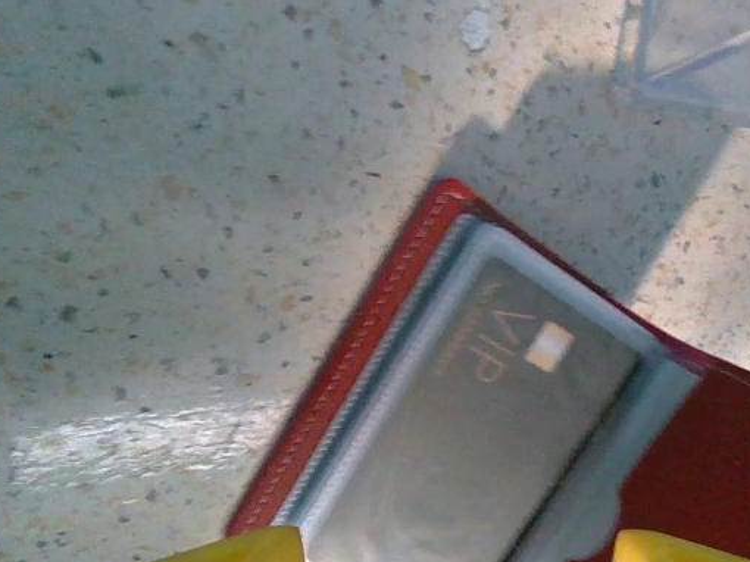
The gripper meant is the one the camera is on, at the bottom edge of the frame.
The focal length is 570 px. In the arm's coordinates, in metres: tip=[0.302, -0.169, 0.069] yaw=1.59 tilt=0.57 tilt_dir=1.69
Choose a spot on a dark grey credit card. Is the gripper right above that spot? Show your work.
Dark grey credit card: pixel (519, 375)
Going straight down, the gripper lands at: (329, 407)
Offset right in the image: about 0.046 m
Offset up in the image: about 0.002 m
Image right, in the arm's axes = (cos(yaw), sin(yaw)) = (cos(1.59), sin(1.59)) = (-0.019, 1.000)
Image up, in the arm's axes = (-sin(yaw), cos(yaw)) = (-1.000, -0.019)
Move = offset right * image right + offset up * image up = 0.046 * (-0.019, 1.000) + 0.002 * (-1.000, -0.019) = (-0.003, 0.046) m
Target = tip + move = (0.302, -0.169) + (-0.003, 0.046) = (0.299, -0.123) m
Length of the move = sqrt((-0.003)^2 + 0.046^2) = 0.046 m
Lined up (within 0.02 m)? 0.046 >= 0.02, so no
